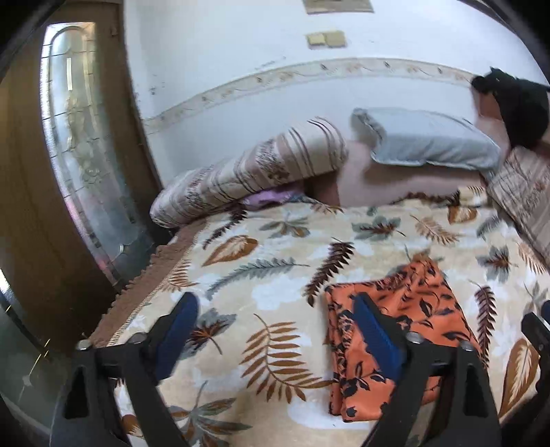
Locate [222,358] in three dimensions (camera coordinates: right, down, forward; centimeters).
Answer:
(-8.9, 21.0, 31.2)

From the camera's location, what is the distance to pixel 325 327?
1.119 feet

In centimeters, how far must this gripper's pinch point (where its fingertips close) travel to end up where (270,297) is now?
31.1

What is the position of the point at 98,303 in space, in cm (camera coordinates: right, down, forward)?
(-77.8, 29.7, 65.5)

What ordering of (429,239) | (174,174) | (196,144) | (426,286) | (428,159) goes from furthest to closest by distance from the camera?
(174,174) → (196,144) → (428,159) → (429,239) → (426,286)

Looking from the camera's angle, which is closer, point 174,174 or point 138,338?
point 138,338

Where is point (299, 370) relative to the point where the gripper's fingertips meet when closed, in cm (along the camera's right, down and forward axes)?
(3.9, 17.2, 14.7)

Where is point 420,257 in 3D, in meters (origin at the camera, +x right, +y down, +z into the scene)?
(0.352, 0.050, 0.419)

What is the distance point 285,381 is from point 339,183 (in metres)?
0.624

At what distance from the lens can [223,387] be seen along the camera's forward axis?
0.263m

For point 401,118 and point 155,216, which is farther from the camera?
point 155,216

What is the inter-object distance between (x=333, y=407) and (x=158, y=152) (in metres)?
1.344

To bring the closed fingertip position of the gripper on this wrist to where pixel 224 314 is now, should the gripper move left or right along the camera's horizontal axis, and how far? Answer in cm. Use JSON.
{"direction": "left", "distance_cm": 10.1}

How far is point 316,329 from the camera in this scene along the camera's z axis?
342 mm

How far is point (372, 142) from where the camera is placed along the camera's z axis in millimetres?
658

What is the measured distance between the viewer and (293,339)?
0.332 metres

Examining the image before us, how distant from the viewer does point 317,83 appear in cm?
75.4

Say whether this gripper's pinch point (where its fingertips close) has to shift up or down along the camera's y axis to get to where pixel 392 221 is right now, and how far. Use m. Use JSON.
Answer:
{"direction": "up", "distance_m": 0.082}

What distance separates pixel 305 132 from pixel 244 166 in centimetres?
21.1

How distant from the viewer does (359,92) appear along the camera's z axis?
2.402 feet

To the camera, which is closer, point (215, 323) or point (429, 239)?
point (215, 323)

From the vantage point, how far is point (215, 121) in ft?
3.104

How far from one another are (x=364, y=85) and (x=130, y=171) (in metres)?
1.227

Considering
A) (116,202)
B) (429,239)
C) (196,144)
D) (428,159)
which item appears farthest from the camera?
(196,144)

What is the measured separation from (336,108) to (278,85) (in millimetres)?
288

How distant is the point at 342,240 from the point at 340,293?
0.238 meters

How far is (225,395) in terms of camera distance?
25.0 centimetres
